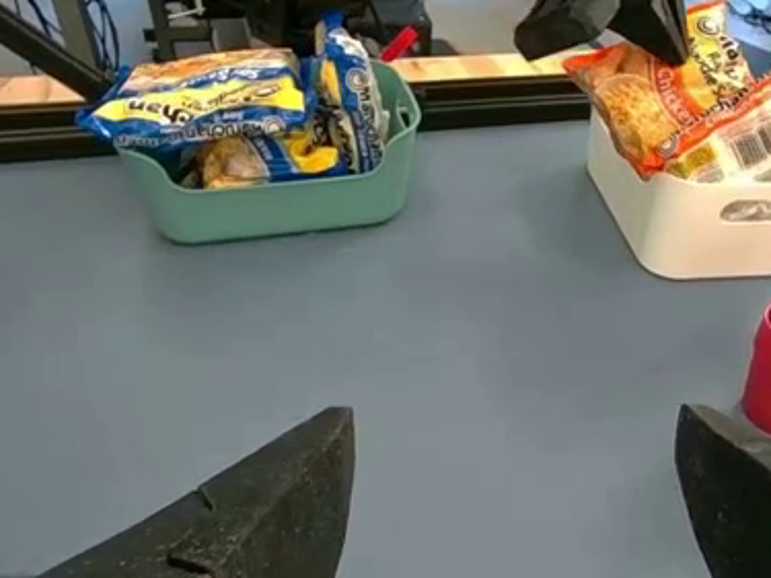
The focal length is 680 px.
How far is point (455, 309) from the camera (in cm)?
44.3
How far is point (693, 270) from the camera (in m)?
0.481
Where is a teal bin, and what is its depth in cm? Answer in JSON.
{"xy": [200, 217], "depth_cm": 45.1}
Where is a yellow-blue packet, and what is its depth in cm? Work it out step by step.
Position in the image: (346, 83)
Opposite edges: (320, 101), (377, 83)
Apparent size = √((377 - 320)² + (101 - 83)²) = 60 px
Actual size ≈ 4.0 cm
Distance from the camera = focal length · actual size / apparent size = 680 · 4.0 / 60 = 45.3 cm
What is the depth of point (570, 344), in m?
0.426
